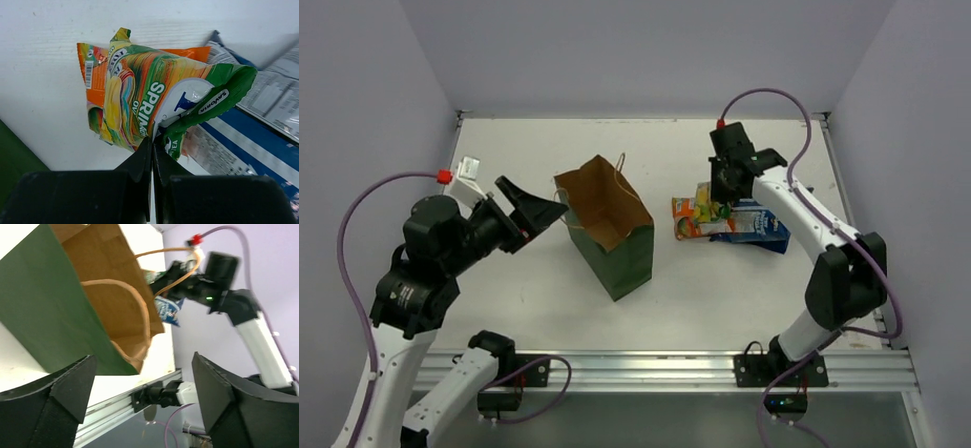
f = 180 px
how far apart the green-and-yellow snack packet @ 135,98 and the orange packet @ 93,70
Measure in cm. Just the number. 12.1
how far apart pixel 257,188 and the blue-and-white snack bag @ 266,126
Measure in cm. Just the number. 14.8
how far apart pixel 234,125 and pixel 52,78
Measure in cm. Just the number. 25.1
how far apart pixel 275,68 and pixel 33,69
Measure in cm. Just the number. 32.6
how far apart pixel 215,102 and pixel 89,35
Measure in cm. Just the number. 20.8
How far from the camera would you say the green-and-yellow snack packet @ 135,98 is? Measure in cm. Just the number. 13.9
